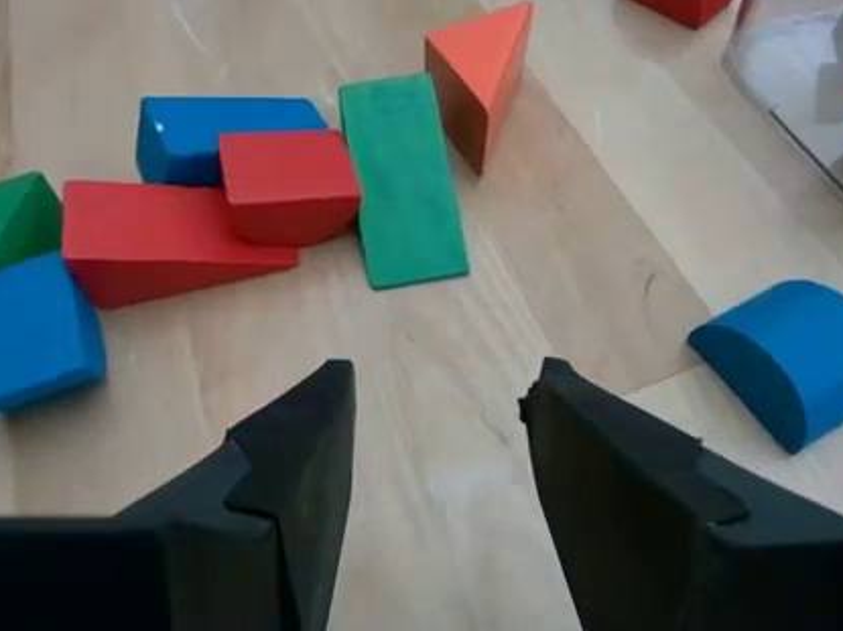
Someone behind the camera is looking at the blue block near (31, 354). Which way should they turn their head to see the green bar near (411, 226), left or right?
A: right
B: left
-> A: right
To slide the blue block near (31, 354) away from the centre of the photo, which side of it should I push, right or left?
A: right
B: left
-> A: right
